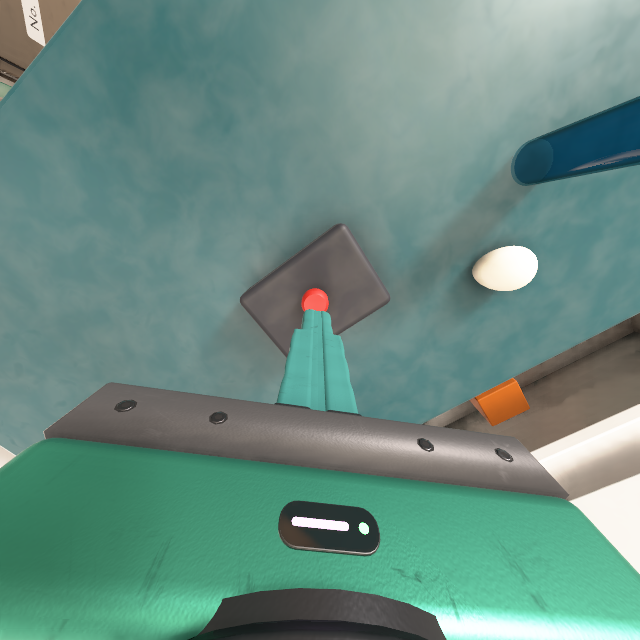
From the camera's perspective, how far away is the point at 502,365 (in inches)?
14.02

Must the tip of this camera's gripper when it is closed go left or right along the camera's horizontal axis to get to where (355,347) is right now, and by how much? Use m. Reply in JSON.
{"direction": "right", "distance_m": 0.053}

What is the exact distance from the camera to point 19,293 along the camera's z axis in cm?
31.3

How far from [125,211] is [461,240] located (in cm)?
38.7

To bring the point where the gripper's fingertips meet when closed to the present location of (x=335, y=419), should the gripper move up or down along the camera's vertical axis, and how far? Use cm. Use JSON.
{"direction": "down", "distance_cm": 2.7}

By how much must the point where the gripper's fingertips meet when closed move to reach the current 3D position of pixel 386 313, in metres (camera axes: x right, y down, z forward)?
(0.091, -0.012, 0.119)

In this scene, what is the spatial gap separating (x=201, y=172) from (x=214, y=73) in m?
0.09

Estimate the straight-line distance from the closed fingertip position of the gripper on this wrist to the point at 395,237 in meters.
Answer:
0.16

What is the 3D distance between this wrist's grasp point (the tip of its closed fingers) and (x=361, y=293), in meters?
0.08

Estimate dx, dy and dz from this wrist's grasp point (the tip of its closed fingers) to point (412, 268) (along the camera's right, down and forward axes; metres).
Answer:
(0.117, -0.066, 0.098)

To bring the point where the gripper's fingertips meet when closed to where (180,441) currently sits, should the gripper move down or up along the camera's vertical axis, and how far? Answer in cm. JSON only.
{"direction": "down", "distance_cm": 2.5}

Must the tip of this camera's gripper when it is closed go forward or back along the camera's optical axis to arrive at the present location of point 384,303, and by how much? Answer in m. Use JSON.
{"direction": "forward", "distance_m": 0.063}

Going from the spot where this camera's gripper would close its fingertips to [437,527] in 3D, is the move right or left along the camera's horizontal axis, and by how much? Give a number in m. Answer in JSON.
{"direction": "right", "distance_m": 0.028}

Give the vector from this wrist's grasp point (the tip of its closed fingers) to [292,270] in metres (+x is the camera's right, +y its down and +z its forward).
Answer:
(-0.024, -0.054, 0.048)

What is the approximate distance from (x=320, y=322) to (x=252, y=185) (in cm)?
19.1

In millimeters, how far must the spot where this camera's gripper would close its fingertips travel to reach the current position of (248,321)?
151

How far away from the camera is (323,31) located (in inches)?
9.04

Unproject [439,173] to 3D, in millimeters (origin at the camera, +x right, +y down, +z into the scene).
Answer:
(129, -158, 271)

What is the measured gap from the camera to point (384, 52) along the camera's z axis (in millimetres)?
235

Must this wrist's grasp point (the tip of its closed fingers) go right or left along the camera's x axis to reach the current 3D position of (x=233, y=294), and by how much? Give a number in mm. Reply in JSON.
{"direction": "left", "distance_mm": 105}
